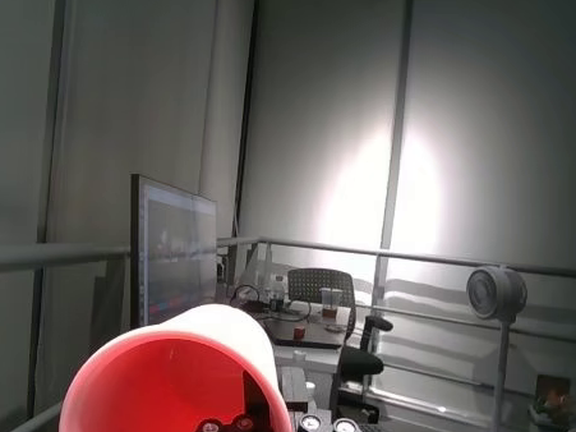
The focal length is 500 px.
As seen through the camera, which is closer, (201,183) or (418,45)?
(201,183)

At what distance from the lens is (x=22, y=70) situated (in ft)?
3.477

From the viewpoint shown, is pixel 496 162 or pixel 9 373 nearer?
pixel 9 373

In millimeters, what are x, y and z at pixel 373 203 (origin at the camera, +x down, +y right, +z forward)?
(-66, 480, 2899)

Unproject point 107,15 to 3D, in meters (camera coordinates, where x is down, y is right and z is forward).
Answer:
(-0.570, -0.514, 1.411)

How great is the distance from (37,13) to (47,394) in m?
0.904

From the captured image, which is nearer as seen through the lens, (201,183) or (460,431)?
(201,183)

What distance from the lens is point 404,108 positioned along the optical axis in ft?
9.415

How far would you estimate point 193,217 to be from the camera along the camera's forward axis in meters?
1.306

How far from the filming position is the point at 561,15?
2635mm

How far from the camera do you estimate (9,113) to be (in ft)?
3.381

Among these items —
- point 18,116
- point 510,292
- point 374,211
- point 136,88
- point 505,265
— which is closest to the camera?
point 18,116

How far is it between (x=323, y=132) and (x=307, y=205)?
1.443 feet

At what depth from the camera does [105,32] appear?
1402mm

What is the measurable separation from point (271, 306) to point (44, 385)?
1.073m

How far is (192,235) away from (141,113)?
60.7cm

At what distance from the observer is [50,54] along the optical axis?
1.155m

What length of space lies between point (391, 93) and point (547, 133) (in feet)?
2.669

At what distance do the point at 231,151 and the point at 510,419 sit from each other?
206.7cm

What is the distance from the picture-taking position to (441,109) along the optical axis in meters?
2.802

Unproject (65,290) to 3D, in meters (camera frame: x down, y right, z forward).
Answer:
(0.189, -0.563, 1.217)

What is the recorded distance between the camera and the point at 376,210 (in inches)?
113.84

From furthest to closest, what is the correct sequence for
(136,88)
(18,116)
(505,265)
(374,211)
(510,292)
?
(374,211) → (505,265) → (510,292) → (136,88) → (18,116)
